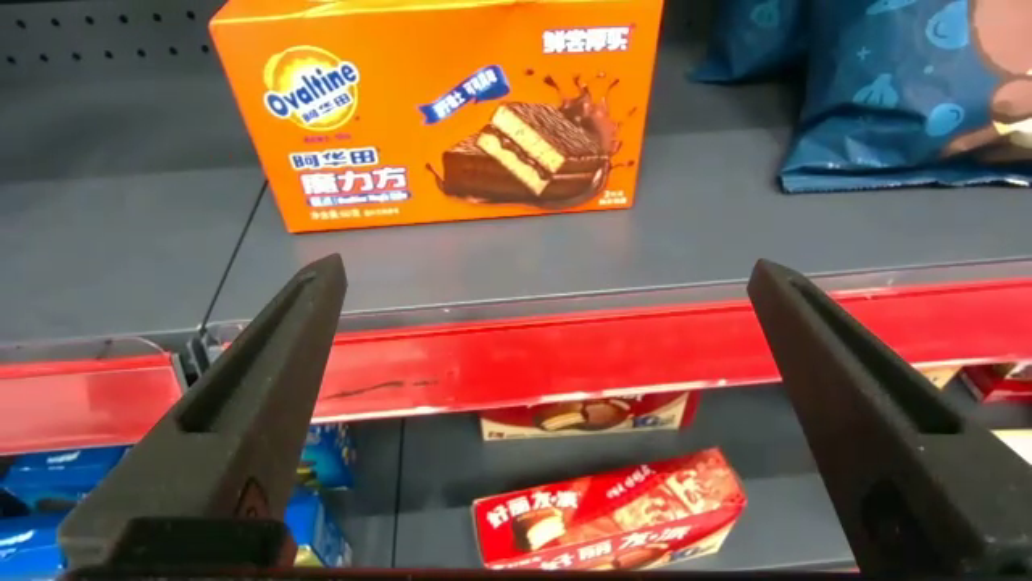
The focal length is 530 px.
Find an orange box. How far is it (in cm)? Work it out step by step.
Location: (437, 113)
Edges: (242, 116), (645, 116)
Apparent span = 645 - 242 = 403 px
Physical span ≈ 17.1 cm
Depth = focal length · physical span / apparent span = 530 · 17.1 / 403 = 22.5 cm
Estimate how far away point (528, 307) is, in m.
0.223
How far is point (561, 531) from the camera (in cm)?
44.8
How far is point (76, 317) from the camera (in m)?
0.227
